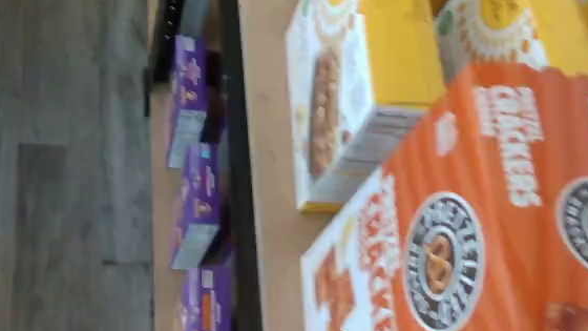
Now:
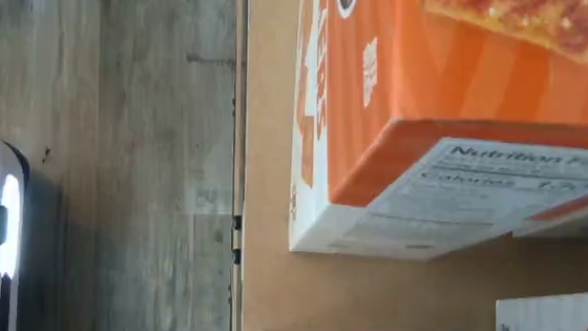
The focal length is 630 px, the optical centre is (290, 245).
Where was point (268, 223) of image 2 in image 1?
out of view
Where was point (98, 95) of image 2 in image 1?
[11, 302]
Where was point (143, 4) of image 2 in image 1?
[58, 215]
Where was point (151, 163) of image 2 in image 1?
out of view
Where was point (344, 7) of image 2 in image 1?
[431, 327]
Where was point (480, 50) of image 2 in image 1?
out of view
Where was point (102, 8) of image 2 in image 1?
[17, 220]
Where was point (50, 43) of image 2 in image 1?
out of view
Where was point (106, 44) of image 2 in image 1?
[21, 253]
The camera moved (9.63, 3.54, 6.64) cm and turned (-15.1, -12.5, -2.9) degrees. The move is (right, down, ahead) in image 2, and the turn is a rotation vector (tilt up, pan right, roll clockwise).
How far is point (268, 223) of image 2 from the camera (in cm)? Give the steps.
Same point in image 1: out of view, so can't triangulate
Depth ~ 32.2 cm
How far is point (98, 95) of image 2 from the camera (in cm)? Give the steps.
Same point in image 1: (11, 302)
Lens distortion: small
Corrected for the turn = (11, 302) rotated by (15.1, 12.5, 2.9) degrees = (163, 126)
Parallax in x = 163 - 98 = 65 px
Pixels from centre = 163 - 290 = -127 px
Depth = (focal length * move right - pixels from centre * move ahead) / parallax = (630 * 9.63 - (-127) * 6.64) / 65 = (6066.9 - (-843.28)) / 65 = 6910.18 / 65 = 106.3 cm
